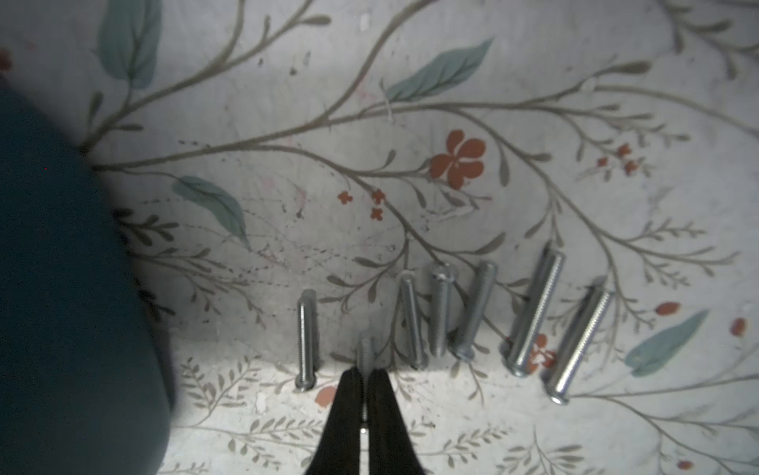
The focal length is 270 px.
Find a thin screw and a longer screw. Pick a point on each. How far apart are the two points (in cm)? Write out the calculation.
Thin screw: at (462, 350), depth: about 9.3 cm
Longer screw: at (591, 314), depth: about 9.5 cm
Gap across the image: about 4.8 cm
Depth gap = 9.5 - 9.3 = 0.2 cm
Total distance = sqrt(gap across the image^2 + depth gap^2) = sqrt(4.8^2 + 0.2^2) = 4.8 cm
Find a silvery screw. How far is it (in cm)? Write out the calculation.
Pixel: (444, 271)
Edges: (439, 356), (444, 262)
Apparent span = sqrt((444 - 439)^2 + (356 - 262)^2) = 94 px
Actual span: about 3.3 cm
Depth = focal length * actual span / apparent span = 270 * 3.3 / 94 = 9.5 cm
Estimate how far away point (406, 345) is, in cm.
9.9
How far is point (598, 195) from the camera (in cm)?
8.4
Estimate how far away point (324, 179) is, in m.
0.080
